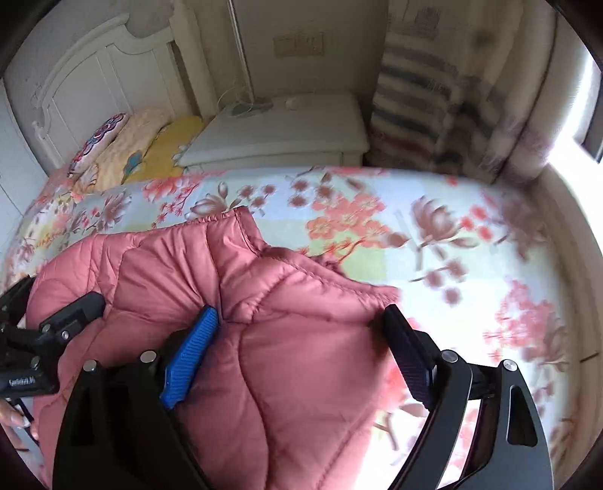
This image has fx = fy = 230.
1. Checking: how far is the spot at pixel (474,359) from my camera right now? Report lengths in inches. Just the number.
4.7
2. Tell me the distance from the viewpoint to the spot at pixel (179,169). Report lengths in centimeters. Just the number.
60.3
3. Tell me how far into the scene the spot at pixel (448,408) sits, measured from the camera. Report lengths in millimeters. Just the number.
46
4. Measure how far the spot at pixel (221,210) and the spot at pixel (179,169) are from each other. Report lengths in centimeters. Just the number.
52.3
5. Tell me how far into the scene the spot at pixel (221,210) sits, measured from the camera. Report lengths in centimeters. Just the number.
21.7
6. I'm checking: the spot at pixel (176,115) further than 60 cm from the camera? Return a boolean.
true
